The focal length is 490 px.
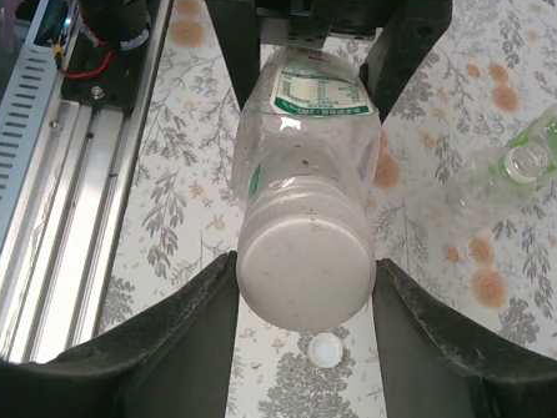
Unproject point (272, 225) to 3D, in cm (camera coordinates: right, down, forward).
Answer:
(-0.1, 0.4, 13.2)

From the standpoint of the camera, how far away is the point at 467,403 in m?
0.058

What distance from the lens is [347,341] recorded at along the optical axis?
46.3 centimetres

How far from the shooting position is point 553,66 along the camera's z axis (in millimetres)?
659

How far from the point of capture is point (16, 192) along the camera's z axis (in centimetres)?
46.0

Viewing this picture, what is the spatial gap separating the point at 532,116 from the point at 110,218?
524 millimetres

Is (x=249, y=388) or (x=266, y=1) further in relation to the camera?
(x=249, y=388)

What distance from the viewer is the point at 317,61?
0.822 ft

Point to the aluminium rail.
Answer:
[35, 195]

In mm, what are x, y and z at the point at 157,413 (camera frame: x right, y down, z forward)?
(-17, 30, 72)

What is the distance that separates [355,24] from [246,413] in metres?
0.328

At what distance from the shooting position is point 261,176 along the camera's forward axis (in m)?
0.163

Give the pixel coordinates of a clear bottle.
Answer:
(486, 184)

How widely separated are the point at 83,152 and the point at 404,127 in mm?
349

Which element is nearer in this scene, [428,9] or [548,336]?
[428,9]

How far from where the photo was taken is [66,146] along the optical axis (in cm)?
48.5

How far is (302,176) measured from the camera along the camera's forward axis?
0.493ft

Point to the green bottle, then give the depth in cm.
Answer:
(548, 135), 46.2 cm

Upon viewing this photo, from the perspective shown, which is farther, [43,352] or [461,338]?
[43,352]

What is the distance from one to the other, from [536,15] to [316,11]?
60.5cm
